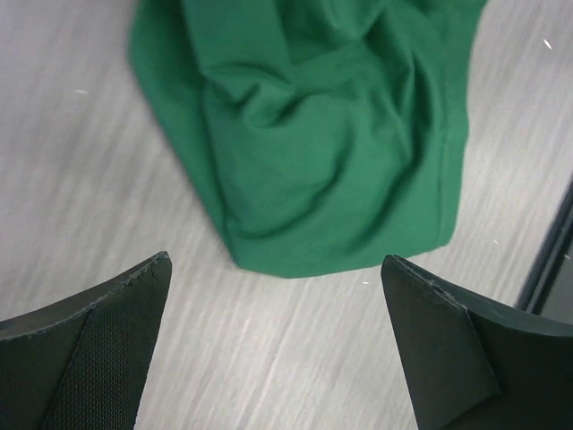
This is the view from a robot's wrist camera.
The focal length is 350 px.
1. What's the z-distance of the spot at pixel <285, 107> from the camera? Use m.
0.243 metres.
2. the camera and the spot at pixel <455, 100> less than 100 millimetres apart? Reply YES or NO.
NO.
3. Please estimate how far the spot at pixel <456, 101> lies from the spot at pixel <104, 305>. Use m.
0.304 metres.
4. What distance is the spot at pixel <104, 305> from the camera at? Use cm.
9.3 centimetres.
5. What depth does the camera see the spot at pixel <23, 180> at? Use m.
0.232 metres.
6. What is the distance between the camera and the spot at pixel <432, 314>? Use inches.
4.0 inches.
